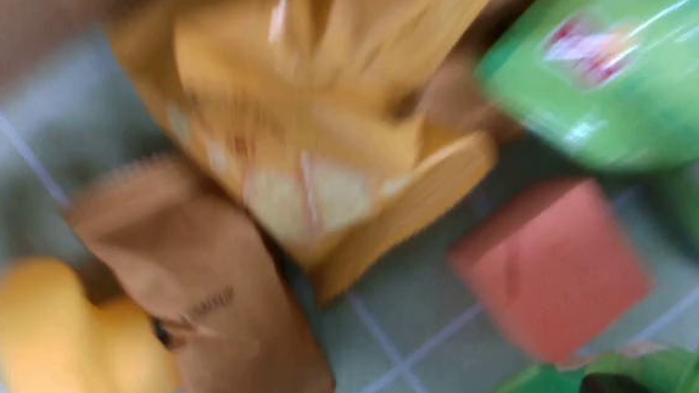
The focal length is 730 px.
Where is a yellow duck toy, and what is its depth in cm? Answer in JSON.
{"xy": [51, 347], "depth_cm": 18.7}
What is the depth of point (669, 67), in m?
0.173
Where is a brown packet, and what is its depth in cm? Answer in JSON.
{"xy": [211, 310], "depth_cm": 19.1}
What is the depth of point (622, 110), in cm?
18.1
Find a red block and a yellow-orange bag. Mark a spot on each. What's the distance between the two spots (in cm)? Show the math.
Red block: at (551, 265), depth ≈ 20.7 cm
Yellow-orange bag: at (320, 127), depth ≈ 18.0 cm
Gap across the image ≈ 7.3 cm
Depth gap = 20.7 − 18.0 = 2.7 cm
Straight-line distance = √(gap across the image² + depth gap²) = √(7.3² + 2.7²) = 7.8 cm
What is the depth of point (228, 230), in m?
0.199
